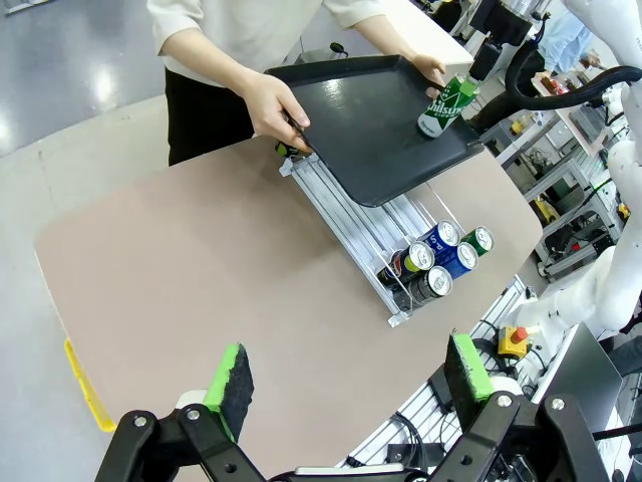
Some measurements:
What's the camera-distance offset of pixel (526, 325) beyond pixel (509, 21)? Answer in a sentence. -> That's about 0.513 m.
Give me the range from the camera to pixel (40, 324). Tell me briefly. -> About 1.074 m from the camera.
Give me the depth of pixel (112, 157). Answer in a sentence. -> I'd estimate 1.496 m.
i need the depth for pixel (116, 104)
Answer in a sentence. -> I'd say 1.625 m.
depth of pixel (519, 259)
Tell me briefly. -> Roughly 0.893 m from the viewpoint.
Is pixel (261, 25) more than 0.9 m from where the picture was taken? -> no
